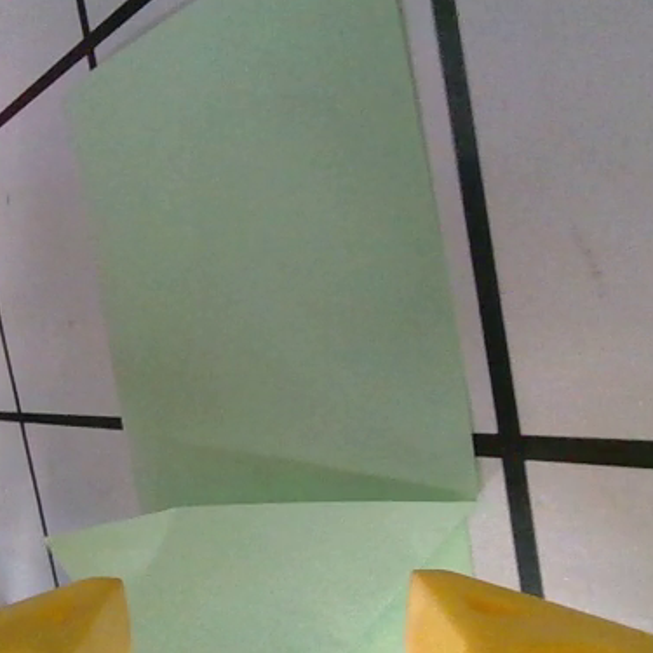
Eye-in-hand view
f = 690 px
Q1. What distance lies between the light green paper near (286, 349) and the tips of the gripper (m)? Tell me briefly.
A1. roughly 0.060 m

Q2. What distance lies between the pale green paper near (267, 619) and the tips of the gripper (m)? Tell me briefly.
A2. roughly 0.070 m

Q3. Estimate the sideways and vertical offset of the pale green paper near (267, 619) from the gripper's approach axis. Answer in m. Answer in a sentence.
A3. Move 0.002 m right and 0.052 m down.

